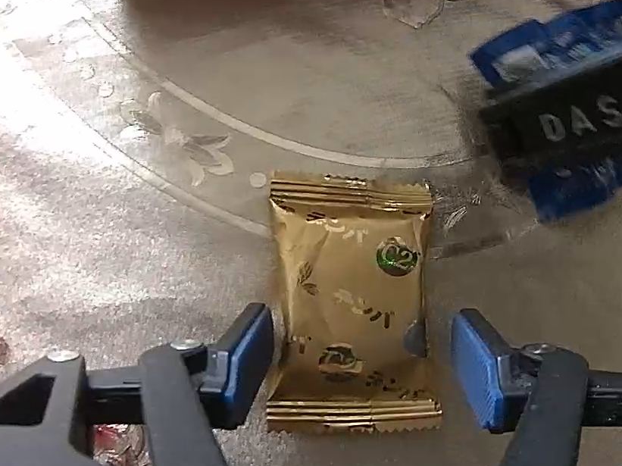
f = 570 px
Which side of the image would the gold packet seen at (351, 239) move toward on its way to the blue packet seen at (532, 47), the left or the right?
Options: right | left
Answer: right
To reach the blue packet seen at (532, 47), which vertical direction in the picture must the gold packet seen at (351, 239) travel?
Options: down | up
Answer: up
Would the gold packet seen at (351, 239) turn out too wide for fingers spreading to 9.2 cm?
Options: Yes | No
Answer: No
